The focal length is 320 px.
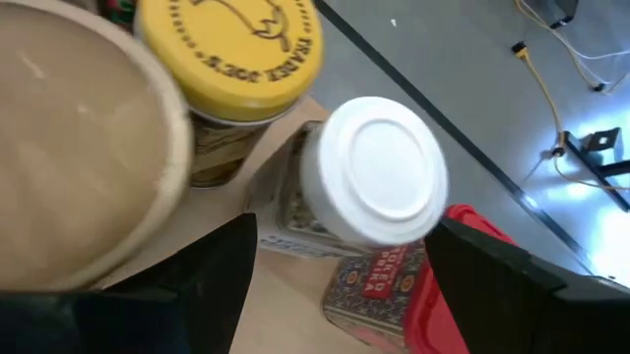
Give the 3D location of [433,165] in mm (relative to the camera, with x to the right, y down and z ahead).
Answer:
(36, -3, 97)

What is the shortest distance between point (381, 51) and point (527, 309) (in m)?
1.63

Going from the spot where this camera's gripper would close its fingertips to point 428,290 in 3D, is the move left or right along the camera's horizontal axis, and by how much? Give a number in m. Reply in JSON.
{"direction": "right", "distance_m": 0.032}

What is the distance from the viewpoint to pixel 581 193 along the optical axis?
201.9 centimetres

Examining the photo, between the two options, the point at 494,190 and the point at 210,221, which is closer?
the point at 210,221

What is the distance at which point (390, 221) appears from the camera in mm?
88

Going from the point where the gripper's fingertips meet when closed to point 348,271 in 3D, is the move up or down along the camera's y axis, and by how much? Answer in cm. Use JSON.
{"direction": "down", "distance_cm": 3.3}

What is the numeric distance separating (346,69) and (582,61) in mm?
2226

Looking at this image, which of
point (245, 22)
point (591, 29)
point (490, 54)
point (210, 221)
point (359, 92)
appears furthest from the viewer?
point (591, 29)

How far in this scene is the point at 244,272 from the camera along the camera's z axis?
0.09 meters

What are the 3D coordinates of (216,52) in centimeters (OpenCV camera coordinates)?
(-2.4, -3.1, 7.8)

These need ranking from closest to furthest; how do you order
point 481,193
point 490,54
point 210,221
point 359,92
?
1. point 210,221
2. point 359,92
3. point 481,193
4. point 490,54

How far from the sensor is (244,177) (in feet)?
0.60

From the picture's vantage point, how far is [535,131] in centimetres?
195.7

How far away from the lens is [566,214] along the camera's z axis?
189.6 cm

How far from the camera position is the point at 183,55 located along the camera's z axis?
0.245 feet

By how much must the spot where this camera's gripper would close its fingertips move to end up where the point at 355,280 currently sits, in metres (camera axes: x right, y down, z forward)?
(0.011, 0.035, 0.055)

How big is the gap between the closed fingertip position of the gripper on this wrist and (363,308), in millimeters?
57

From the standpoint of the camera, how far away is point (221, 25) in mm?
80

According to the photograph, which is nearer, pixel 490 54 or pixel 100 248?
pixel 100 248

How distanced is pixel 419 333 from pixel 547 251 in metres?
2.06

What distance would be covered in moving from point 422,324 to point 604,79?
3425 millimetres

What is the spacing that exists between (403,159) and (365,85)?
141.4cm

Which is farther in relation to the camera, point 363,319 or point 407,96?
point 407,96

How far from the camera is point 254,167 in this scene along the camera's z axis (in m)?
0.19

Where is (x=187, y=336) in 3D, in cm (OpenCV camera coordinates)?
(-2.5, 3.1, 6.2)

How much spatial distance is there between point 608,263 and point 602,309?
8.763 ft
